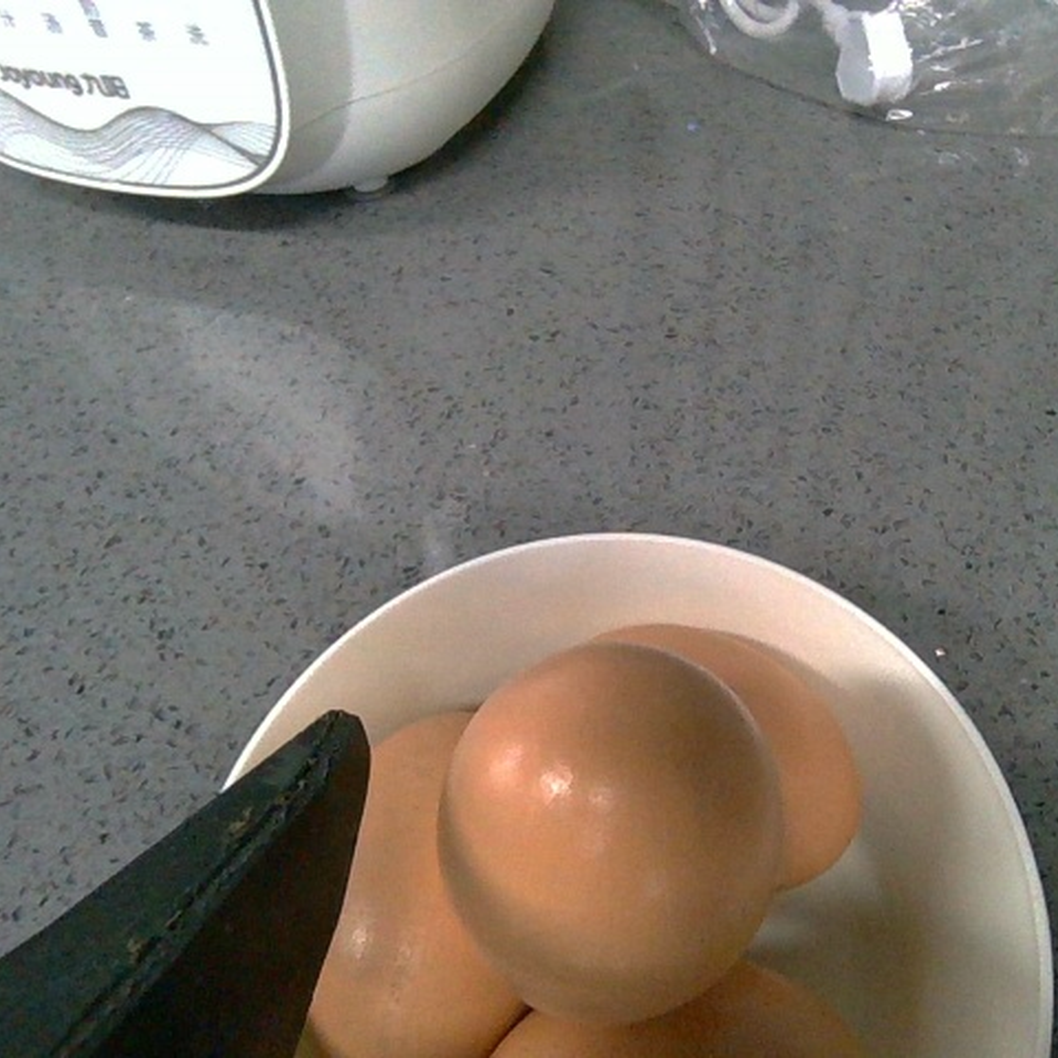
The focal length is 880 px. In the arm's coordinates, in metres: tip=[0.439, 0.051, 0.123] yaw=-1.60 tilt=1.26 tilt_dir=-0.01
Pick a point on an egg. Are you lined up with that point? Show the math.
Egg: at (607, 816)
Spot straight below the gripper: (701, 736)
Error right in the picture ≈ -0.010 m
Error up in the picture ≈ -0.012 m
Picture right, in the arm's axes = (cos(yaw), sin(yaw)) = (cos(-1.60), sin(-1.60)) = (-0.029, -1.000)
Picture up, in the arm's axes = (-sin(yaw), cos(yaw)) = (1.000, -0.029)
Move = error right × picture right + error up × picture up = -0.010 × (-0.029, -1.000) + (-0.012) × (1.000, -0.029) = (-0.012, 0.010) m
New position = tip + move = (0.439, 0.051) + (-0.012, 0.010) = (0.427, 0.061) m
Length of the move = √((-0.012)² + 0.010²) = 0.016 m
Lined up (within 0.02 m)? 0.016 < 0.02, so yes
